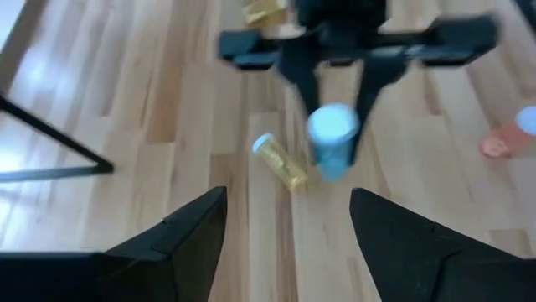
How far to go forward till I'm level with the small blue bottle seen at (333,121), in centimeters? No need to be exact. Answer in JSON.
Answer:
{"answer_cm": 7}
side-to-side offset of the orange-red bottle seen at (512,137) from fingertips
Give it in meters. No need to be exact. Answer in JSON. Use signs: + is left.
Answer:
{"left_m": -0.21}
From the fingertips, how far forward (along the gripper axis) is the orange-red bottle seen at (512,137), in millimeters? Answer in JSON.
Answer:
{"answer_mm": 138}
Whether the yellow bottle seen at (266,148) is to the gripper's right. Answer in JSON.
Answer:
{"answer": false}
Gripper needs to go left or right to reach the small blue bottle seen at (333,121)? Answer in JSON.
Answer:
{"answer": "right"}
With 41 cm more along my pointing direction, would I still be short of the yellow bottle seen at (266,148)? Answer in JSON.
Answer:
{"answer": false}
